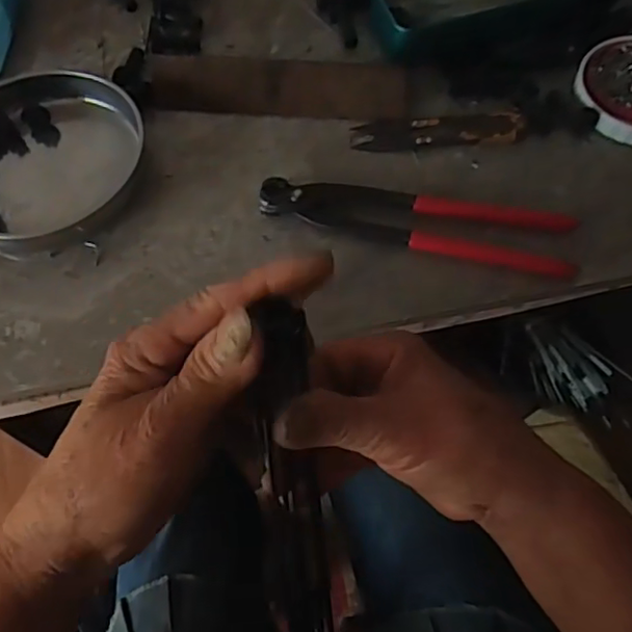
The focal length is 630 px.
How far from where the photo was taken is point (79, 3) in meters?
0.52

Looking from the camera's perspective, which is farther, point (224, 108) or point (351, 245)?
point (224, 108)

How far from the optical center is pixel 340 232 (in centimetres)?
41.4

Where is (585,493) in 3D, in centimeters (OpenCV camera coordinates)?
(11.2, 7.4, 27.0)

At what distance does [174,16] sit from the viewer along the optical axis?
50.7 centimetres

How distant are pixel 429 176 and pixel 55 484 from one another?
31.4 cm

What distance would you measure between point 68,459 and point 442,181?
1.010ft

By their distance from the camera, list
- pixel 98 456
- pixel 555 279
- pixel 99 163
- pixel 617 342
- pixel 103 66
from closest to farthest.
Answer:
pixel 98 456, pixel 555 279, pixel 99 163, pixel 103 66, pixel 617 342

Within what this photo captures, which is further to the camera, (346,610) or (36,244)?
(346,610)

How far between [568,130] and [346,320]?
217mm

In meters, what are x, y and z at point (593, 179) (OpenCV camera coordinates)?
(0.185, -0.092, 0.432)

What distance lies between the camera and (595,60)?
0.47 meters

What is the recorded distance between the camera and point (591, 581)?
0.27 m

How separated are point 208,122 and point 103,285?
154 mm

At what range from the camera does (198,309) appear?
239 mm

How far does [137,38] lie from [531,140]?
0.32 m

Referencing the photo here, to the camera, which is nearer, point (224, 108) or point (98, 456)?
point (98, 456)

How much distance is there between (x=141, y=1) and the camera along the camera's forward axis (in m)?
0.52

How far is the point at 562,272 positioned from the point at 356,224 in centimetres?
13.0

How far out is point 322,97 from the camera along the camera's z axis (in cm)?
45.6

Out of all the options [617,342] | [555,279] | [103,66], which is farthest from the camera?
[617,342]

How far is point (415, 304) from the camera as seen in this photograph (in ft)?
1.29

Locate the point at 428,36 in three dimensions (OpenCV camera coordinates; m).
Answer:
(0.082, -0.205, 0.466)
